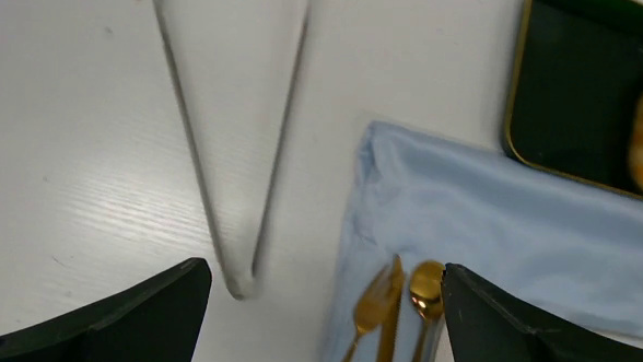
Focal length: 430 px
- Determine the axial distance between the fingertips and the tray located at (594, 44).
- Approx. 0.308 meters.
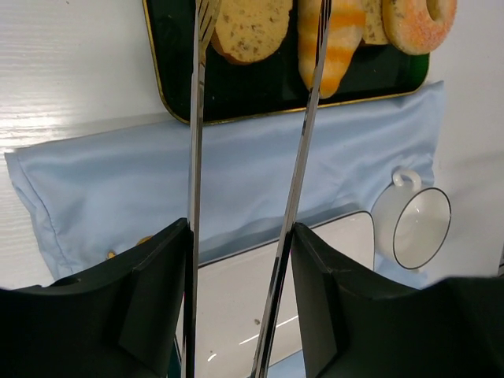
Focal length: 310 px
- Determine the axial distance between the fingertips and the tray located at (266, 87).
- Approx. 0.182 meters.
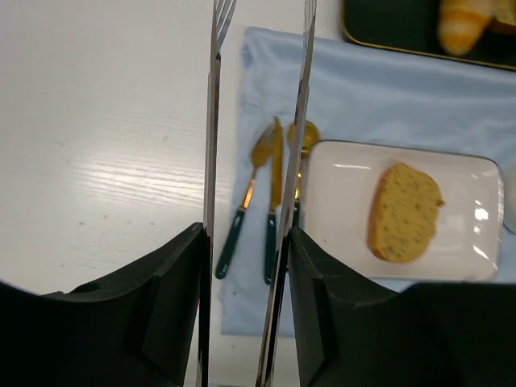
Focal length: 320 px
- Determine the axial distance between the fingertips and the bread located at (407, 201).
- Approx. 0.145 meters.
